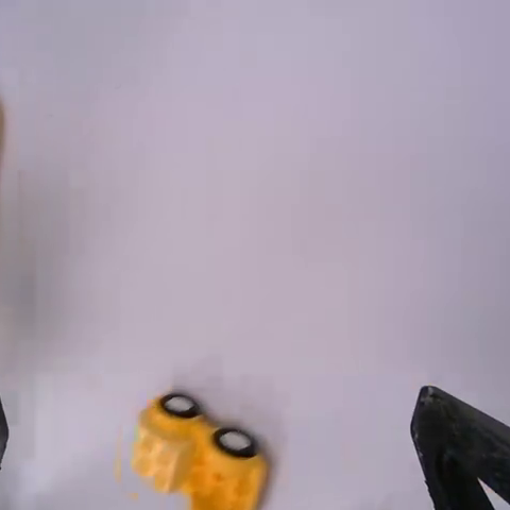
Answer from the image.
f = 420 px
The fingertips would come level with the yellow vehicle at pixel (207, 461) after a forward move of 11 centimeters.
